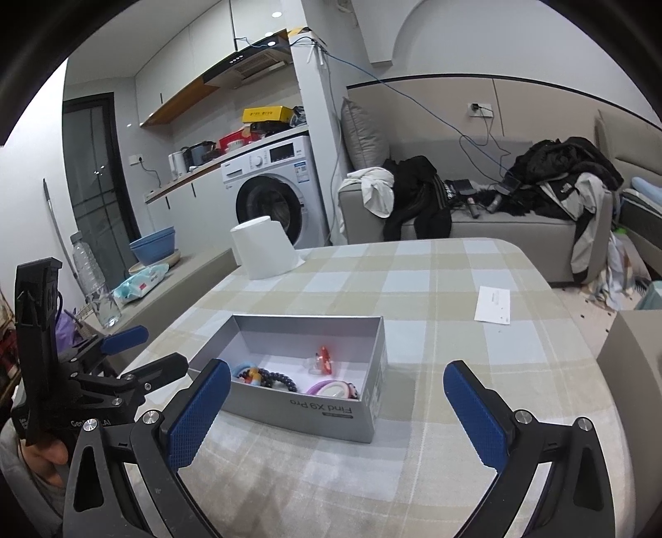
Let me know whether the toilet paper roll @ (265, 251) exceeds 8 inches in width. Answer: no
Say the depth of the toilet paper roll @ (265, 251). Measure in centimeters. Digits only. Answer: 52.0
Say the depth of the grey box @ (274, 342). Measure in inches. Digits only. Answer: 11.5
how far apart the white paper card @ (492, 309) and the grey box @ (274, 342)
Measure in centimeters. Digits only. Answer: 28.4
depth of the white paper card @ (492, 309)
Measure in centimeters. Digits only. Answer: 29.5
